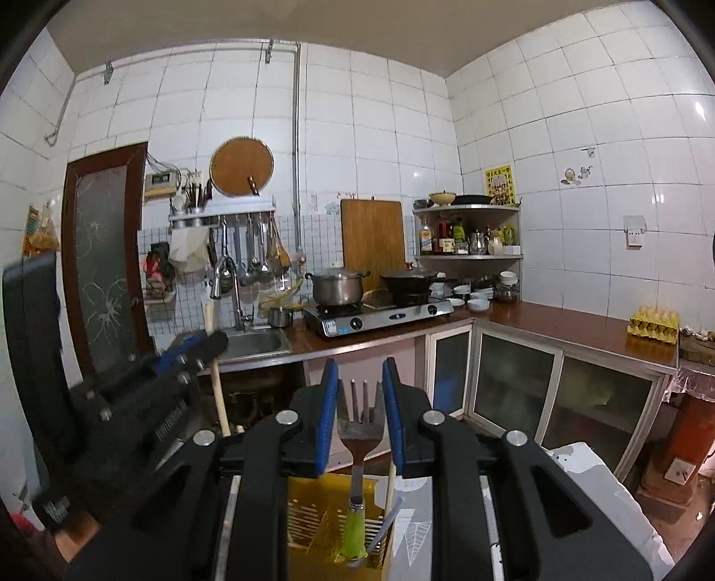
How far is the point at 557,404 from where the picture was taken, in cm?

Around 93.5 centimetres.

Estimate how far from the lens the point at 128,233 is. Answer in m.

Around 1.098 metres.

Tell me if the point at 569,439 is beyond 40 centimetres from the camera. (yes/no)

Yes.

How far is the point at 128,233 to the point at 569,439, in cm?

Around 246.5 centimetres.

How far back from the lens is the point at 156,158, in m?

Around 1.098 metres.

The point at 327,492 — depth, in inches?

Around 8.8 inches.

